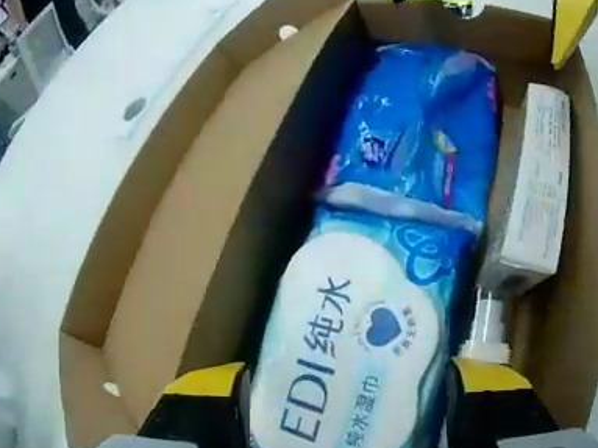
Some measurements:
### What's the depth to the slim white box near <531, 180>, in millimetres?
128 mm

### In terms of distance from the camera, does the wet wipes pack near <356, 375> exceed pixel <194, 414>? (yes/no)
Yes

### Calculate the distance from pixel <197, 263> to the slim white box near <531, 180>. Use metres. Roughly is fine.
0.16 m

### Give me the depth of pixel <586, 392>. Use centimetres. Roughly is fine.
7 cm

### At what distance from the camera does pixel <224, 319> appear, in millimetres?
140 mm

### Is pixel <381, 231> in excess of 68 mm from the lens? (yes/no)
Yes

